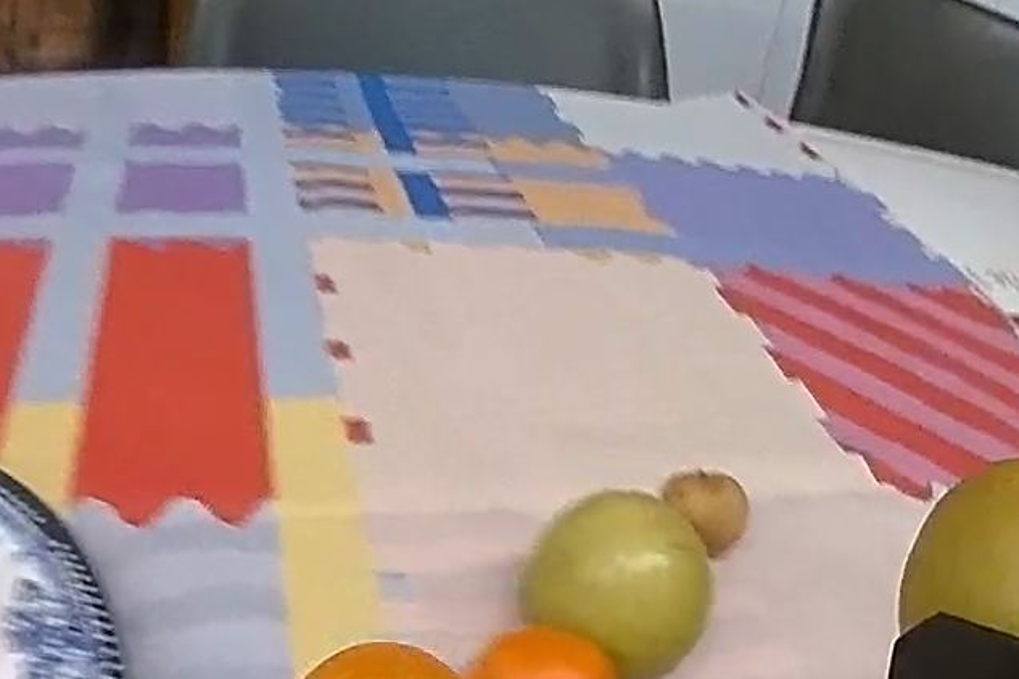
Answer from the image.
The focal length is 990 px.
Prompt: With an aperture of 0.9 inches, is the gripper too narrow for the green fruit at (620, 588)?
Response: yes

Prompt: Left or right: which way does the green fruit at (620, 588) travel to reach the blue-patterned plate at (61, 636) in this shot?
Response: left

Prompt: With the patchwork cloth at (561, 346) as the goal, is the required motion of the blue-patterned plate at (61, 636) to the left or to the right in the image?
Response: right

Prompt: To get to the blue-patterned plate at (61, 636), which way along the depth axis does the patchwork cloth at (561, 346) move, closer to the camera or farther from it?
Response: closer

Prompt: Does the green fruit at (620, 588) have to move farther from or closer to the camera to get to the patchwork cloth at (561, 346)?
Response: farther

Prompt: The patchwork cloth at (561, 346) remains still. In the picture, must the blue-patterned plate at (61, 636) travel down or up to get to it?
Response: up

